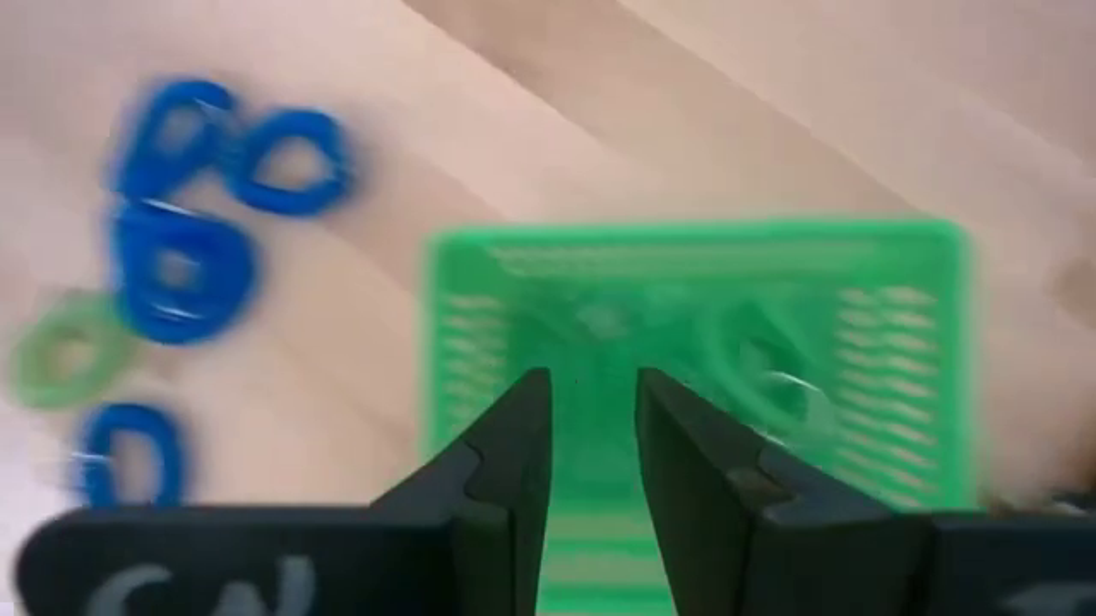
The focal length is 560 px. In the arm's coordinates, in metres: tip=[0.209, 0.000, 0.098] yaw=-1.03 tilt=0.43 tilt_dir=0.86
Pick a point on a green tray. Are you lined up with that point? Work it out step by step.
Green tray: at (685, 257)
Where the gripper would land: (612, 372)
Offset right in the image ~ 0.025 m
Offset up in the image ~ 0.040 m
Image right, in the arm's axes = (cos(yaw), sin(yaw)) = (cos(-1.03), sin(-1.03)) = (0.515, -0.857)
Image up, in the arm's axes = (-sin(yaw), cos(yaw)) = (0.857, 0.515)
Move = offset right * image right + offset up * image up = 0.025 * (0.515, -0.857) + 0.040 * (0.857, 0.515) = (0.047, -0.001) m
Target = tip + move = (0.209, 0.000) + (0.047, -0.001) = (0.256, -0.001) m
Length of the move = sqrt(0.047**2 + (-0.001)**2) = 0.047 m
Lined up (within 0.02 m)? 0.047 >= 0.02, so no
